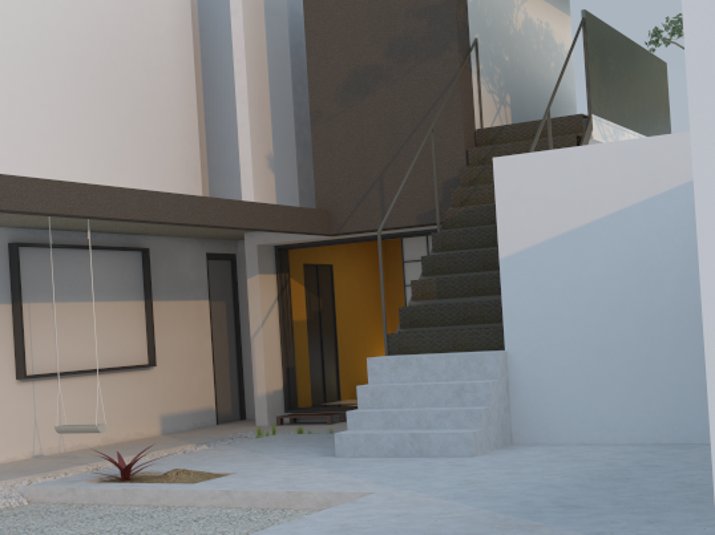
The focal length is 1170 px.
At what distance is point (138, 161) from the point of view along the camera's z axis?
42.0 feet

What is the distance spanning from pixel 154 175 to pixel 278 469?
5.48 metres

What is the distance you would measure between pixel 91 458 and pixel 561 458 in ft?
15.3

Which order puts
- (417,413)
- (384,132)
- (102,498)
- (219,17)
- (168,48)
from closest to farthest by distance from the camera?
(102,498) < (417,413) < (384,132) < (168,48) < (219,17)

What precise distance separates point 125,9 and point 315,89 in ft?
7.49

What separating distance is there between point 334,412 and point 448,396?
14.1ft

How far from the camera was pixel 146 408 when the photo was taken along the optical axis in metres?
12.6

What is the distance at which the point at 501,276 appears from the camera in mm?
9158

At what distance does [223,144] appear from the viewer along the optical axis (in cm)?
1443

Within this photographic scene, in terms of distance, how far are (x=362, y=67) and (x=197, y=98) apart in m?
3.15

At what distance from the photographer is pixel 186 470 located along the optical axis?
8288 mm

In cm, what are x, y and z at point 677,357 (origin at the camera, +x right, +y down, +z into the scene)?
(232, 66, 849)

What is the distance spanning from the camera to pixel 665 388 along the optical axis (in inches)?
336

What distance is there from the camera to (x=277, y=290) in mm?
13497

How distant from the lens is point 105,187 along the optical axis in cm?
932

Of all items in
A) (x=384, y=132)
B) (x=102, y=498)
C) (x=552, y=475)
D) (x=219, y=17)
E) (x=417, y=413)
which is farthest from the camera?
(x=219, y=17)

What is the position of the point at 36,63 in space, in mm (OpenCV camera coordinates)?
(-3140, -1999, 11548)

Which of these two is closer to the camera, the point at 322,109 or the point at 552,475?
the point at 552,475

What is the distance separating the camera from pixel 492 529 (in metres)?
5.51

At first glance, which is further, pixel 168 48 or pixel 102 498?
pixel 168 48

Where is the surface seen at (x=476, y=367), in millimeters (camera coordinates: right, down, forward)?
(922, 774, 9077)

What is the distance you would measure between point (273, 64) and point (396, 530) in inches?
356

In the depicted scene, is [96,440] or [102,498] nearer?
[102,498]
